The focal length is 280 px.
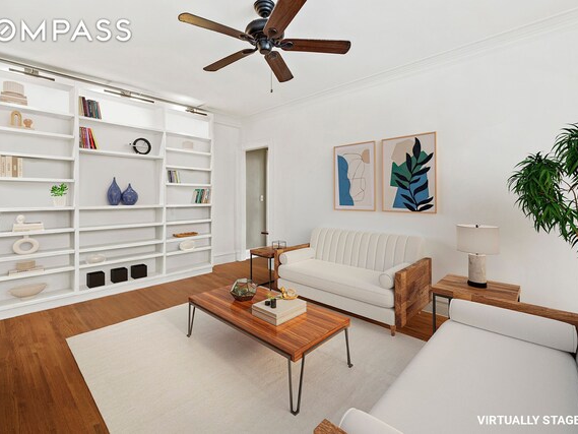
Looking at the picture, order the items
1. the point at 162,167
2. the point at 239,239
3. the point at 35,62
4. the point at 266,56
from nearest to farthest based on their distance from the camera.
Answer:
the point at 266,56 < the point at 35,62 < the point at 162,167 < the point at 239,239

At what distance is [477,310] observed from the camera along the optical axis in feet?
6.10

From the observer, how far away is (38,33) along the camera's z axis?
253 cm

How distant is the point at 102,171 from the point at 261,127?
2.70 meters

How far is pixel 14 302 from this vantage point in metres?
2.97

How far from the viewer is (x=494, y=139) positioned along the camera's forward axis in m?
2.92

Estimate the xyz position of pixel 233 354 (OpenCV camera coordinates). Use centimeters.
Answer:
(-47, 114, 233)

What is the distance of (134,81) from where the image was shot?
12.0 ft

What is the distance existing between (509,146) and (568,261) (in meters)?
1.13

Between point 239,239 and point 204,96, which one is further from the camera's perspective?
point 239,239

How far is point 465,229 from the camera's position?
2.53 m

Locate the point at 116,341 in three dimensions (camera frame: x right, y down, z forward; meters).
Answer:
(-1.57, 1.12, 2.49)

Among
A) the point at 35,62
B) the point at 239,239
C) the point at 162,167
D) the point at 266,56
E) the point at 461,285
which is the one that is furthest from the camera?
the point at 239,239

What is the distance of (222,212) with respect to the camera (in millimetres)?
5432

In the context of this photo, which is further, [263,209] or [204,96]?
[263,209]

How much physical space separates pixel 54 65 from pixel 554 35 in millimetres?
5070

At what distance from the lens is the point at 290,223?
4777mm

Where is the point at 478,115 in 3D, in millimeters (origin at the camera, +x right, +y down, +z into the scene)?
(1917, -1033, 3000)

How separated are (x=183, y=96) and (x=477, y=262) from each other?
4292 mm

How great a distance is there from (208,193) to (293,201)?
4.83 ft

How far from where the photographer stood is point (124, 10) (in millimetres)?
2263

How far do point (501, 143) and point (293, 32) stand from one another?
2.27 metres
